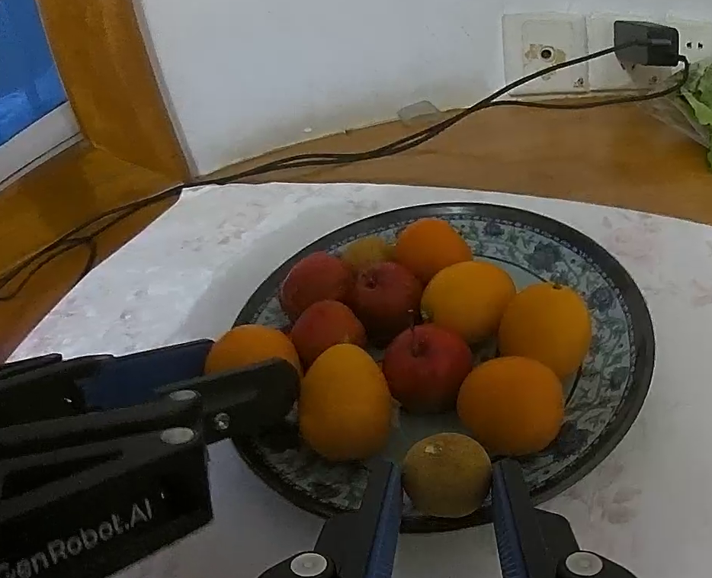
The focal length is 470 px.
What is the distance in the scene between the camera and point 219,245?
1.043ft

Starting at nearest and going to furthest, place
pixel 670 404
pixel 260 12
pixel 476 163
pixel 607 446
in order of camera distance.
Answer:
pixel 607 446
pixel 670 404
pixel 476 163
pixel 260 12

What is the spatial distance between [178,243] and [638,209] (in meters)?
0.319

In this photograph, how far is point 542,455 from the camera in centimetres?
13.3

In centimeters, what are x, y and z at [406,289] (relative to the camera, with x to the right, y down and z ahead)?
(2.0, 0.0, 18.3)

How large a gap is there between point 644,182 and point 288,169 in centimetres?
28.7

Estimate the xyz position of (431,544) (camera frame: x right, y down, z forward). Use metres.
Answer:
(0.021, 0.079, 0.130)

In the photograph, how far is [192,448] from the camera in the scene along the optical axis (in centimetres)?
8.0

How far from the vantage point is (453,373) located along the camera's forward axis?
5.85 inches

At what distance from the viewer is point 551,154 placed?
327 millimetres

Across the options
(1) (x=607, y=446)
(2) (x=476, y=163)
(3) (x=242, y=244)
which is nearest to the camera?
(1) (x=607, y=446)

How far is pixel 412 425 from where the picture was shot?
159 millimetres

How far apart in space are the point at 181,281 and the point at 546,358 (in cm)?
23.2

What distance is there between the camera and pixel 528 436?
0.415 ft

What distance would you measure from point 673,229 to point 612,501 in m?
0.172

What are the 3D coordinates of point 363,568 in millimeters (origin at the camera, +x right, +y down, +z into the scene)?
(0, 48, 72)

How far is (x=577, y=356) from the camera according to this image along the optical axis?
142 mm

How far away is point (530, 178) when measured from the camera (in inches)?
11.98

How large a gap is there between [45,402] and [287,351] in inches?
3.46

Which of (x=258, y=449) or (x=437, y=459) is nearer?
(x=437, y=459)

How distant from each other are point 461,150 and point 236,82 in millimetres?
227
